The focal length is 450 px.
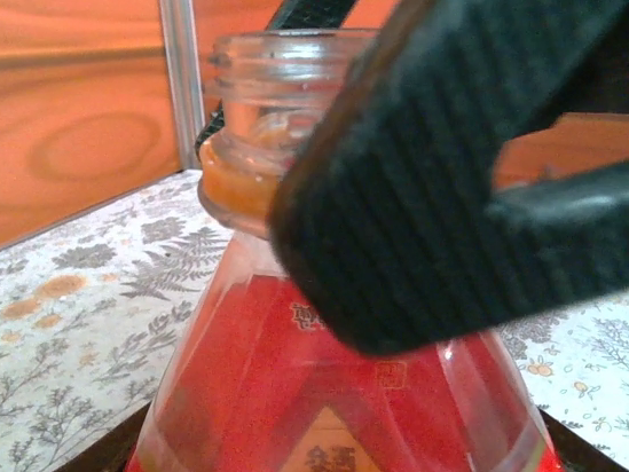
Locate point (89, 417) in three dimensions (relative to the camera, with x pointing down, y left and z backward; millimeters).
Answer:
(113, 140, -278)

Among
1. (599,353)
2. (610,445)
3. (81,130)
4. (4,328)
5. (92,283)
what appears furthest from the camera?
(81,130)

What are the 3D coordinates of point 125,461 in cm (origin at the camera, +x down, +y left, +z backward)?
(3.2, 2.7, -6.3)

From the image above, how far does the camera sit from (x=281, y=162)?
0.07 m

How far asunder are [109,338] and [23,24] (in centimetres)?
40.7

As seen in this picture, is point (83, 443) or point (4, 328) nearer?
point (83, 443)

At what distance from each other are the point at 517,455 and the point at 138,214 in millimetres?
579

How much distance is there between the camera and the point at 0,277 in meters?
0.43

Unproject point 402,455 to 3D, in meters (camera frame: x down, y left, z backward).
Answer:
(0.027, -0.011, -0.054)

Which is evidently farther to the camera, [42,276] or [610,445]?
[42,276]

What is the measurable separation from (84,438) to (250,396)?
261 mm

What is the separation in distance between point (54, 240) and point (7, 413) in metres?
0.27

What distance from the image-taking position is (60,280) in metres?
0.43

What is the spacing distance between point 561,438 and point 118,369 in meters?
0.32

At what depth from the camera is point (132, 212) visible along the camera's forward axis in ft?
1.92

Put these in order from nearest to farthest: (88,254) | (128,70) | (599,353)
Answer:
(599,353) → (88,254) → (128,70)

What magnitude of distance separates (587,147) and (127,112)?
25.15 inches

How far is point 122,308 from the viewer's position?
386 millimetres

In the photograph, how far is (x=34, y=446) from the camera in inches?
10.20

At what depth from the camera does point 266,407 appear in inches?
2.25

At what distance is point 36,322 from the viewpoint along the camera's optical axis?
0.37m

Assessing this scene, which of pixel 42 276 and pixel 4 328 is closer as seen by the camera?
pixel 4 328

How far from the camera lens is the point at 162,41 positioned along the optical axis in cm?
71.4
